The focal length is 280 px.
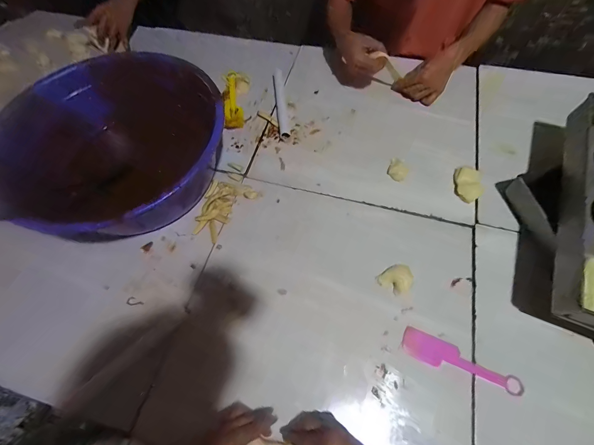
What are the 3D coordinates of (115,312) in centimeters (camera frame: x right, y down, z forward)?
(-32.8, 16.4, 51.0)

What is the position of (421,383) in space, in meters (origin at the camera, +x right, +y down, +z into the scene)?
(0.202, 0.262, 0.458)

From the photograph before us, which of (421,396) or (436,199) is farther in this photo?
(436,199)

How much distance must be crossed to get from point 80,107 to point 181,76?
0.795 ft

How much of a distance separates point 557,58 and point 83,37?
1.557 m

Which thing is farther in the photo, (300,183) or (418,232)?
(300,183)

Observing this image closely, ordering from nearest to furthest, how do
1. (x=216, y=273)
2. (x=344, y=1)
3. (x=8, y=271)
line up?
(x=216, y=273)
(x=8, y=271)
(x=344, y=1)

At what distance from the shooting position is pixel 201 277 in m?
0.539

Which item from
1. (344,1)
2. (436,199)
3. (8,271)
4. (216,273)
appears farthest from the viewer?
(344,1)

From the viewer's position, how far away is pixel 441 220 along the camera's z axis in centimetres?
57.9

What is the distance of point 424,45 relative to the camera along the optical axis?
2.524ft

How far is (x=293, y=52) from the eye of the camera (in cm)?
83.8

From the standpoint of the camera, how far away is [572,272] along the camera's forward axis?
42.2 cm

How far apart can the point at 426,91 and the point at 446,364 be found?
23.28 inches

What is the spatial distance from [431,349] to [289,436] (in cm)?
26.5

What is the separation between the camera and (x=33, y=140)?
0.578 meters

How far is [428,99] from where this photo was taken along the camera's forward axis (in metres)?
0.700

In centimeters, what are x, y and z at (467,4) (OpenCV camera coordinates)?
(42.7, -54.7, 70.9)

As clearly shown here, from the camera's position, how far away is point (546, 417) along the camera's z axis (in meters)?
0.508

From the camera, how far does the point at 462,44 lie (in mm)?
640

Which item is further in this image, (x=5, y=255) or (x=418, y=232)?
(x=5, y=255)

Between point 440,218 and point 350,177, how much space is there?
20.5cm

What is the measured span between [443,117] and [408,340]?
0.529m
